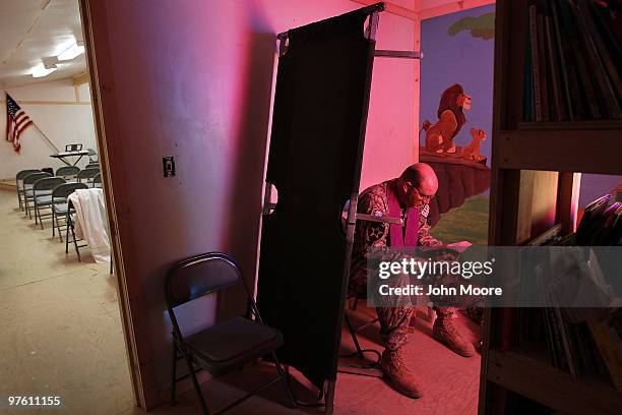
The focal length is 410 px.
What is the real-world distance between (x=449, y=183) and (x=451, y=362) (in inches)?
55.8

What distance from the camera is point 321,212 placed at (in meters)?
2.07

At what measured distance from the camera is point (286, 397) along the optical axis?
2.20 meters

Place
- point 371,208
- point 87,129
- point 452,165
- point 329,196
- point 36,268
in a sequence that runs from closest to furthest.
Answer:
point 329,196 → point 371,208 → point 452,165 → point 36,268 → point 87,129

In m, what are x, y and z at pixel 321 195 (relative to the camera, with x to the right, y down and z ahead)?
(0.05, -0.06, 2.07)

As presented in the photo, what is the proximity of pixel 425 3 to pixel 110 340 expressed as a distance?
3.49 metres

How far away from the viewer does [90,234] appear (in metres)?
4.37

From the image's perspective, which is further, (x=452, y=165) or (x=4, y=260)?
(x=4, y=260)

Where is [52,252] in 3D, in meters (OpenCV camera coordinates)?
(-3.09, 0.54, 4.84)

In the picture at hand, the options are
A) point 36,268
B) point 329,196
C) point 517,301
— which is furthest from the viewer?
point 36,268

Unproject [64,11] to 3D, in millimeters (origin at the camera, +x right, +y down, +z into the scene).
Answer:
(-2257, -1792, 3709)

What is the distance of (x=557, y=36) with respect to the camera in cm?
97

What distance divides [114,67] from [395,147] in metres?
2.23

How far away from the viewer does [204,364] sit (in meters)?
1.84

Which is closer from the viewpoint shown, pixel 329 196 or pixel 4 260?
pixel 329 196

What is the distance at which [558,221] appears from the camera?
1.37 metres

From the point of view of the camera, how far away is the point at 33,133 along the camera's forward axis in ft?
34.8

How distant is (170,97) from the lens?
2.02 meters

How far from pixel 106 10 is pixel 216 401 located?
6.55 ft

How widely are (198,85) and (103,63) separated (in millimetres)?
474

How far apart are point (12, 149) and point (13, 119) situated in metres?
0.77

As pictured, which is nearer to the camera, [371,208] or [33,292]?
[371,208]

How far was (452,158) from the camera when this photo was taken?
3.23 m
